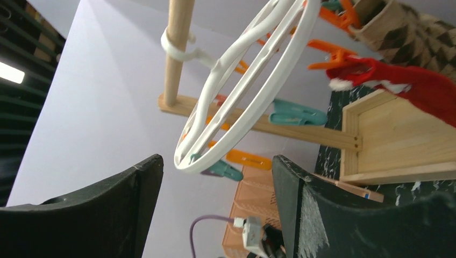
**In a list sorted by increasing x-coordinate, would an object exactly at the image centre come after or before the argyle sock at [408, 33]?**
before

**If the image were cropped to keep only x >= width / 2, would the argyle sock at [408, 33] be cut out?**
no

**Using the usual image convention with the origin at the top-left corner, which has a greater row index: the argyle sock at [408, 33] or the red sock at [419, 86]?**
the red sock

